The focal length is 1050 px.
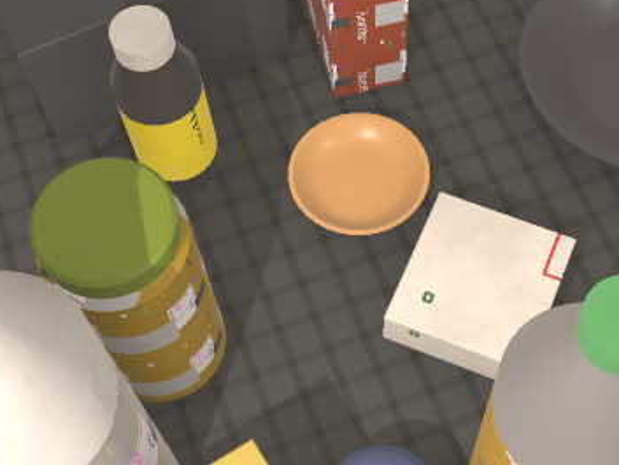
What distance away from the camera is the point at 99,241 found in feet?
1.441

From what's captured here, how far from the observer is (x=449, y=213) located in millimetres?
567

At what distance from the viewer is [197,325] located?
1.643 feet

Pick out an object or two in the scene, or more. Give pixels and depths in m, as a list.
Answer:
- bottle (576, 416): 0.356 m

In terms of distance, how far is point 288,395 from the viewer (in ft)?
1.815

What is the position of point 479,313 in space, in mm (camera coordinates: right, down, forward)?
(88, 42, 538)

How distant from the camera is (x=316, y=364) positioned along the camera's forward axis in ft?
1.840

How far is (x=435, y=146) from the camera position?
620mm

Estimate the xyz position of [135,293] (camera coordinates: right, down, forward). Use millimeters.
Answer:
(-73, 26, 445)

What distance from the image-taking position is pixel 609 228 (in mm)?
588

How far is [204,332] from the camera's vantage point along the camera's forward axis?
0.514 meters
